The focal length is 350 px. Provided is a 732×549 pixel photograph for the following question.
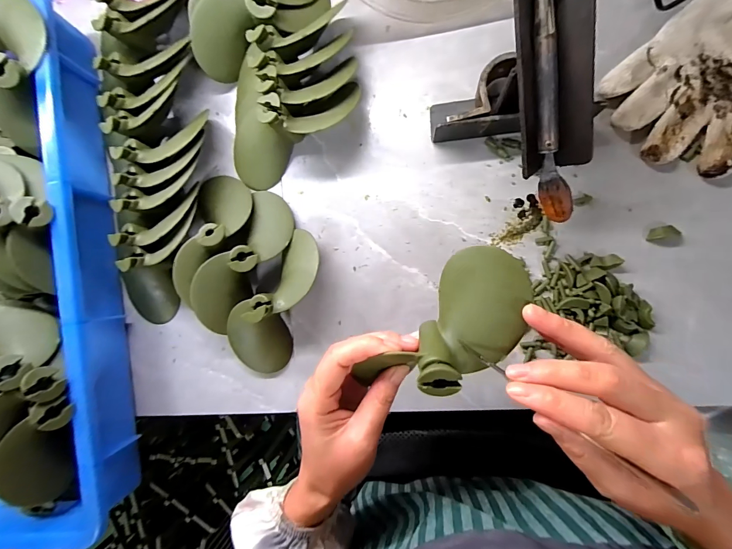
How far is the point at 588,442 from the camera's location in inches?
7.69

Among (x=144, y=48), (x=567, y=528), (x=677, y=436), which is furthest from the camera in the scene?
(x=144, y=48)

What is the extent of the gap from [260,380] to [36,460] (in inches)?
8.34

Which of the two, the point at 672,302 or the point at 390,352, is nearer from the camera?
the point at 390,352

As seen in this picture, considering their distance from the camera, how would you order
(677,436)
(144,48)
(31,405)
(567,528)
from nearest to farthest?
(677,436) → (567,528) → (31,405) → (144,48)

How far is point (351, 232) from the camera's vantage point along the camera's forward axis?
0.37 metres

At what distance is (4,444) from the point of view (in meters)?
0.30

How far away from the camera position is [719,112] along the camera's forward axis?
308mm

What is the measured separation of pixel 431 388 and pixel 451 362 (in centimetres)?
2.3

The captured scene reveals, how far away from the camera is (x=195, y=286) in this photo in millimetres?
337

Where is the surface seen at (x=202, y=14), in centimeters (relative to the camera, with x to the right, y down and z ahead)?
(-15.9, -25.3, 33.8)

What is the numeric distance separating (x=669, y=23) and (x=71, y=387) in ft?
2.12

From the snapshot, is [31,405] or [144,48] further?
[144,48]

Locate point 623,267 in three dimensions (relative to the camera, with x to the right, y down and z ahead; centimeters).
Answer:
(24.4, -0.6, 32.7)

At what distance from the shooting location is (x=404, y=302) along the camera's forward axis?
0.35 metres

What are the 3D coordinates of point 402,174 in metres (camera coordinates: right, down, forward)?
(0.038, -0.104, 0.361)

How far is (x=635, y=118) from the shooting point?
314 millimetres

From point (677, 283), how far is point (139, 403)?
22.86 inches

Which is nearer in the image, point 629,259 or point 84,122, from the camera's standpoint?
point 629,259

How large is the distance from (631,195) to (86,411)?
0.56 metres

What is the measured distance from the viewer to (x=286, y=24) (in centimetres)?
34.4

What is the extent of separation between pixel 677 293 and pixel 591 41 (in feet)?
0.79

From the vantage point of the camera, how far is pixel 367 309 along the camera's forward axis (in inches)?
14.14
